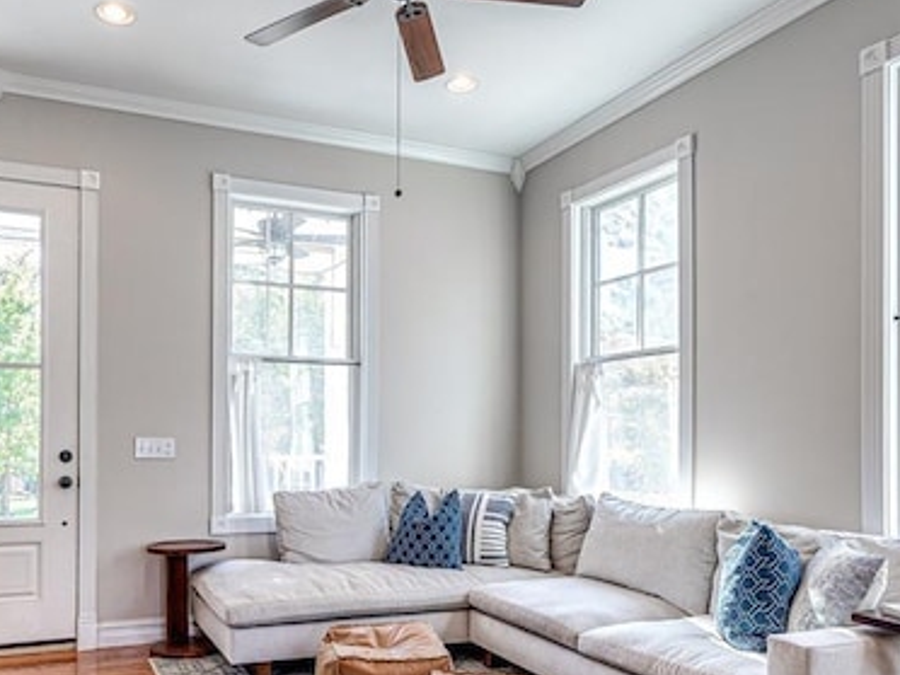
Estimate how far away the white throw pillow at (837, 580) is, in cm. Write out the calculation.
Endpoints: (801, 586), (886, 586)
True size ≈ 27.3 cm
Size in pixels = 886 − 801 = 85 px
Focal length ≈ 780 px
Distance from the camera = focal length × true size ÷ size in pixels = 780 × 27.3 ÷ 85 = 250.5 cm
